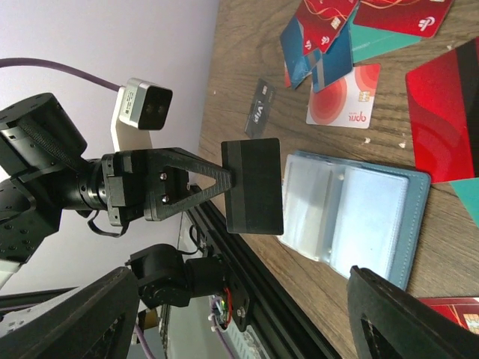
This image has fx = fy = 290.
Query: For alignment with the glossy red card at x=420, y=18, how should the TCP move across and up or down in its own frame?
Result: Right 5.1 inches, up 3.5 inches.
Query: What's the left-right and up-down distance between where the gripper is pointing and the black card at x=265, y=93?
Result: Right 1.2 inches, up 0.3 inches.
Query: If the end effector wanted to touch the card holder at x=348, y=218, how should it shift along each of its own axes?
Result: Right 3.6 inches, down 2.6 inches, forward 5.7 inches.
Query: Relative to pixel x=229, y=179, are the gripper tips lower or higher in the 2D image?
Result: Lower.
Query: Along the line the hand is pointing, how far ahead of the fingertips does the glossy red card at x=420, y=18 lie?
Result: Roughly 6.7 inches.
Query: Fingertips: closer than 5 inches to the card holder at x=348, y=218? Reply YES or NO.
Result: NO.
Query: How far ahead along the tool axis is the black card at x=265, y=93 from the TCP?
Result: Roughly 13.7 inches.
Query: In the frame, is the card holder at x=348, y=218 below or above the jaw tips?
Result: Above.
